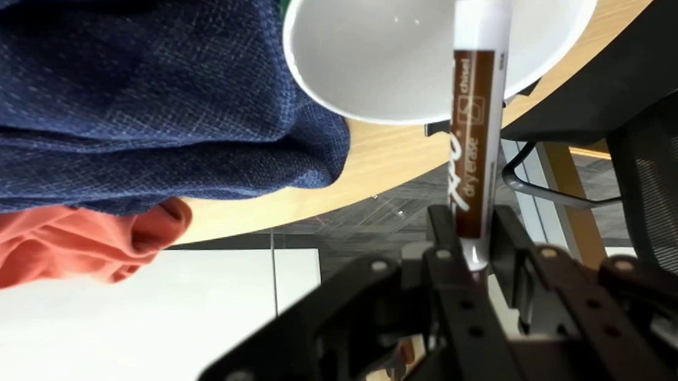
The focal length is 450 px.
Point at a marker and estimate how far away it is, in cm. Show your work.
Location: (474, 136)
Edge pixels: (451, 133), (499, 135)
Span in the image = sqrt((499 - 451)^2 + (135 - 133)^2) = 48 px
Physical span: about 1.6 cm
Distance from the camera = focal length * physical span / span in the image = 450 * 1.6 / 48 = 15.0 cm
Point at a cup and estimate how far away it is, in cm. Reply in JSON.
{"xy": [364, 56], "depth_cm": 23.6}
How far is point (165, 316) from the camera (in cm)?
318.2
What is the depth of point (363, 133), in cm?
43.1
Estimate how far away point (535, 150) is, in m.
1.395
